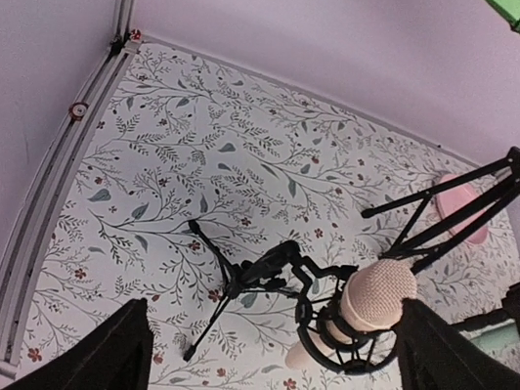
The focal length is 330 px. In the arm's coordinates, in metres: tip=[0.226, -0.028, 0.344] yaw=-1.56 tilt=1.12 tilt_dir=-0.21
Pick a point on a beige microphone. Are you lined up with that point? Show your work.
Beige microphone: at (376, 289)
Where the gripper would land if lowered straight down: (157, 343)
Error right in the image: about 0.110 m
Error up in the image: about 0.032 m
Image right, in the arm's axes = (cos(yaw), sin(yaw)) = (cos(-1.56), sin(-1.56)) = (0.011, -1.000)
Image up, in the arm's axes = (-sin(yaw), cos(yaw)) = (1.000, 0.011)
Move = error right * image right + error up * image up = 0.110 * (0.011, -1.000) + 0.032 * (1.000, 0.011) = (0.033, -0.110) m
New position = tip + move = (0.226, -0.028) + (0.033, -0.110) = (0.259, -0.138) m
Length of the move = sqrt(0.033^2 + (-0.110)^2) = 0.115 m
Lined up (within 0.02 m)? 0.115 >= 0.02, so no
